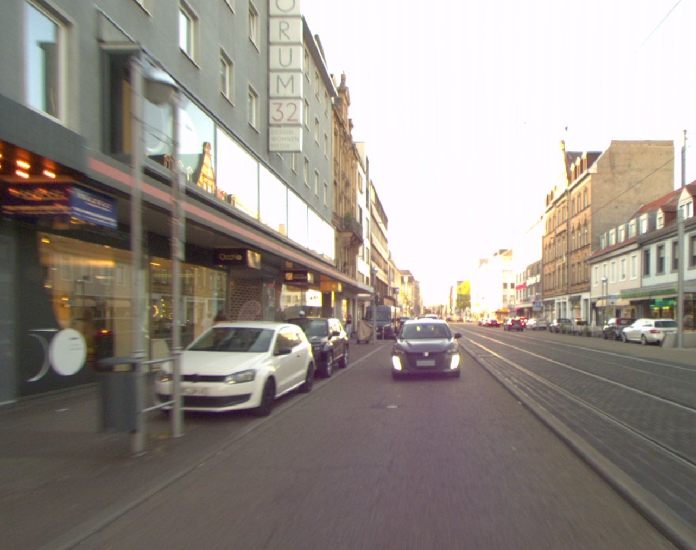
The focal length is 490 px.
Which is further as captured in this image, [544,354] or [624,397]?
[544,354]

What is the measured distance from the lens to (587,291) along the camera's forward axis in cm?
4838

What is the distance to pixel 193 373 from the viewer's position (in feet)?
25.0

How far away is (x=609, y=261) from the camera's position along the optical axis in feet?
139

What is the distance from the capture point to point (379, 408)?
29.3 feet

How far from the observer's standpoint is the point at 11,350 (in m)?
8.71

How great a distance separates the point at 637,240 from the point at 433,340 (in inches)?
1216

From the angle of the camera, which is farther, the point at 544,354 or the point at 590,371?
the point at 544,354

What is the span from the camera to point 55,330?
9.50 meters

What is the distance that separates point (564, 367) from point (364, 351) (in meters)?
10.9

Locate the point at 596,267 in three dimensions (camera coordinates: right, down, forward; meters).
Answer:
(25.20, -0.78, 46.29)

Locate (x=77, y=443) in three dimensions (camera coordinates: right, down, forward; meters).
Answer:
(-3.38, 2.21, 6.89)

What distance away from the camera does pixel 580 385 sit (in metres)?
10.1

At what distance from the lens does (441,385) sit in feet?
36.7

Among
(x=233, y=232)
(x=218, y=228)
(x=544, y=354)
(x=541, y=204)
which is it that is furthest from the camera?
(x=541, y=204)

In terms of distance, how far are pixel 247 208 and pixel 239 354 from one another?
382 inches

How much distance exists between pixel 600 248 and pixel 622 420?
45.2 metres

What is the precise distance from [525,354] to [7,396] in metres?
15.6

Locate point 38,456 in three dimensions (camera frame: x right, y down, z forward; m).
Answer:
(-3.53, 2.17, 6.33)

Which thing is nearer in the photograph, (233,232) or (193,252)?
(233,232)

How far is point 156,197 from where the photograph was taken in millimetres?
9553

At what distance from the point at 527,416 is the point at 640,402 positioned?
2517 mm

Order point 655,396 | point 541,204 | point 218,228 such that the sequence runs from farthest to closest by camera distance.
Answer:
point 541,204
point 218,228
point 655,396
